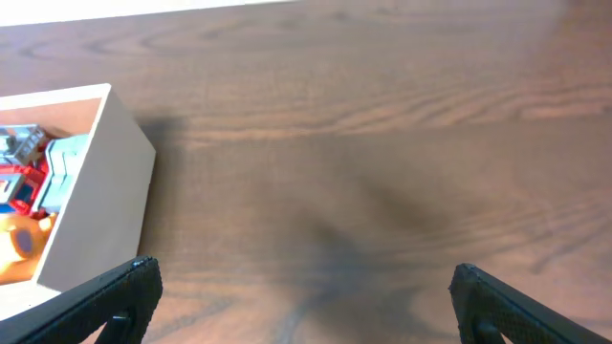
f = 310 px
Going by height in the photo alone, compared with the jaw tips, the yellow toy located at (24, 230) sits higher.
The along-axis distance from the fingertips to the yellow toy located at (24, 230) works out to 11.2cm.
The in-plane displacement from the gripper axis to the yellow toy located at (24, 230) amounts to 20.3cm left and 6.1cm down.
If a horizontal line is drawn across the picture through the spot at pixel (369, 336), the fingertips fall above it.
